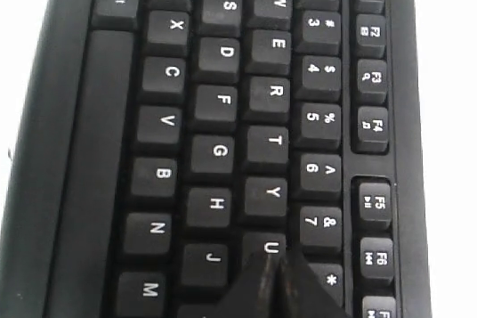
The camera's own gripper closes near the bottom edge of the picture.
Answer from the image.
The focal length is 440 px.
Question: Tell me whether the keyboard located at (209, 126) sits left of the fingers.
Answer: Yes

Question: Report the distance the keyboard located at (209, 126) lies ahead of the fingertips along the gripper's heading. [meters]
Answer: Approximately 0.054 meters

